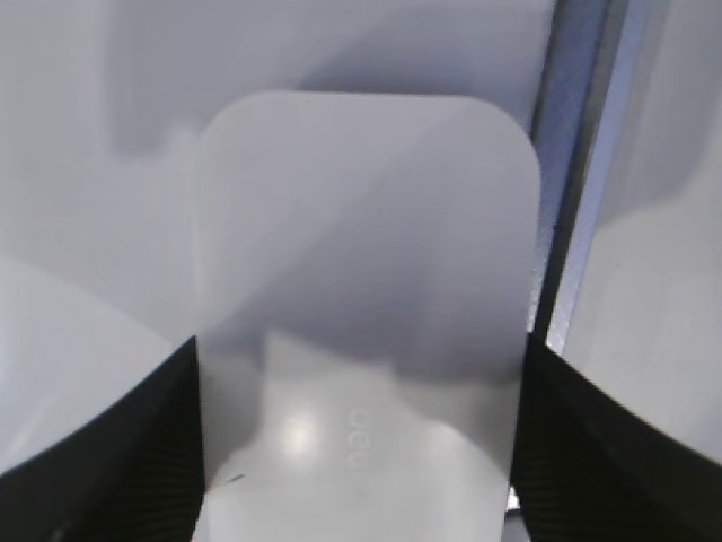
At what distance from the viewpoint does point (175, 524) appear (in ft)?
0.30

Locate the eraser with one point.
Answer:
[361, 305]

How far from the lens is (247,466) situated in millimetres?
109

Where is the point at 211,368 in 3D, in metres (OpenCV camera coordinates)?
(-0.029, 0.022, 0.105)

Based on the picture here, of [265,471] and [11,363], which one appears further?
[11,363]

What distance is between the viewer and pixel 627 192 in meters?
0.14

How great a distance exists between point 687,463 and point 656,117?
89 mm

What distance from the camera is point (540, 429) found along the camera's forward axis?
3.83 inches

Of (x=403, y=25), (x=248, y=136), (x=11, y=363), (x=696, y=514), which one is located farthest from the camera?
(x=11, y=363)

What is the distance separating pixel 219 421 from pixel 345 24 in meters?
0.09

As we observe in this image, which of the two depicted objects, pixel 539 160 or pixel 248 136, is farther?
pixel 539 160

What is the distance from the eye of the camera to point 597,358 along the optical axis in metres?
0.15

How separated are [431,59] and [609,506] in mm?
91

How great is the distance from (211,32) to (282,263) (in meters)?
0.06

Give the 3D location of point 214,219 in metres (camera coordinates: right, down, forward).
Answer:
(-0.027, -0.006, 0.099)

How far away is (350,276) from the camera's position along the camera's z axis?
0.10 metres

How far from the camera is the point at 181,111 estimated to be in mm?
126

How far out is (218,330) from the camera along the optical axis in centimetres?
10.3
